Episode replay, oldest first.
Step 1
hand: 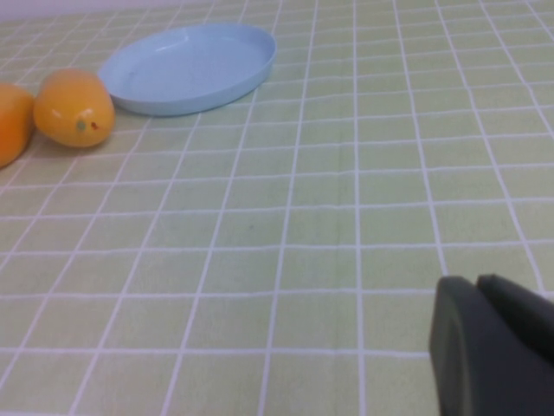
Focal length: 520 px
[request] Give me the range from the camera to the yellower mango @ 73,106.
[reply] 16.7 in
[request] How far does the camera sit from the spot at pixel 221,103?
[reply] 19.2 in
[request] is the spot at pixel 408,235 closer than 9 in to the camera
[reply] no
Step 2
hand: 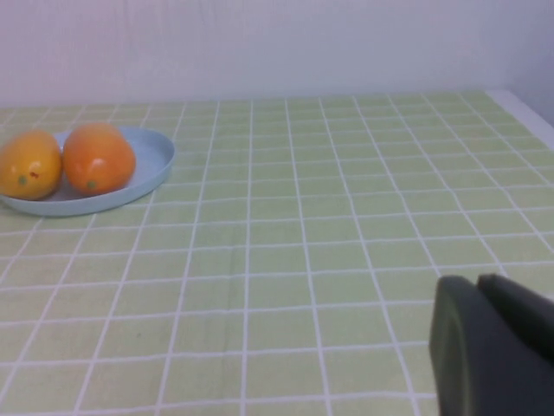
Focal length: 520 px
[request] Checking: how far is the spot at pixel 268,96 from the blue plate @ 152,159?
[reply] 9.8 in
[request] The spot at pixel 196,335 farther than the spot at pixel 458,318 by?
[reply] 9.8 in
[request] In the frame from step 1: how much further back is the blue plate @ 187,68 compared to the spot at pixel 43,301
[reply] 9.4 in
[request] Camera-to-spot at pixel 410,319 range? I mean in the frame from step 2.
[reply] 13.9 in
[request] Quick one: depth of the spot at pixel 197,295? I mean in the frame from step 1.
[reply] 12.1 in
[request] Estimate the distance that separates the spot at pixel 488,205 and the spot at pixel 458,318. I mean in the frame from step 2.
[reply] 16.6 in
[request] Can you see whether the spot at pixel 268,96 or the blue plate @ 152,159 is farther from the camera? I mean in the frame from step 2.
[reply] the spot at pixel 268,96
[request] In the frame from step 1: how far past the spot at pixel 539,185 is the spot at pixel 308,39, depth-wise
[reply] 9.5 in
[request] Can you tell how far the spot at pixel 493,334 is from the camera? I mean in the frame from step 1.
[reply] 3.5 in
